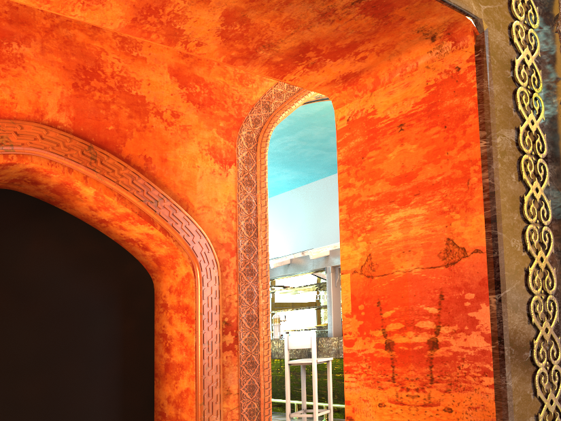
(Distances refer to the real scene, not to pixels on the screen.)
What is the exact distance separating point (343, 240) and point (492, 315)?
3.78 ft

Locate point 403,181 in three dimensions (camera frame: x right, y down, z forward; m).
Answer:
(0.63, -0.16, 2.98)

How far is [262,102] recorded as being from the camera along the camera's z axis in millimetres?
5839

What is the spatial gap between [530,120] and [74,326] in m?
4.20

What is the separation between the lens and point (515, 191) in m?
2.57

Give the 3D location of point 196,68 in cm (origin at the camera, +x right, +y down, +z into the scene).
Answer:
(-72, -123, 554)

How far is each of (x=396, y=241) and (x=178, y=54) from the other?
3245 mm

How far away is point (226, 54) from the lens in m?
3.08

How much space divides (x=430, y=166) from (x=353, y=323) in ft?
3.22

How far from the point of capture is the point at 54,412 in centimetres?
518

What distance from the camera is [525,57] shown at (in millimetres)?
2784

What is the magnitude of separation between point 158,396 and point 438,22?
4219 millimetres

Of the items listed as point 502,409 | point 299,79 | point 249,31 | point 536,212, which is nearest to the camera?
point 502,409

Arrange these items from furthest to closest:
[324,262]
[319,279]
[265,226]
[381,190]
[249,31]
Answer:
[319,279] → [324,262] → [265,226] → [381,190] → [249,31]

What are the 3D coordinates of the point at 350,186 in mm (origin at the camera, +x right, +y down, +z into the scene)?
(397, -138, 3351)

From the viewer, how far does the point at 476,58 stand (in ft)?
8.70

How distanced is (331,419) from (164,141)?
15.6ft

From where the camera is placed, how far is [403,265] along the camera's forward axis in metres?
2.91

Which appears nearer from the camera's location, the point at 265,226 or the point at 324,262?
the point at 265,226

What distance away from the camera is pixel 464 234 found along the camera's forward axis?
8.49 ft

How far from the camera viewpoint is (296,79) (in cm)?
335

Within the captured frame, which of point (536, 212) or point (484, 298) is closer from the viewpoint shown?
point (484, 298)
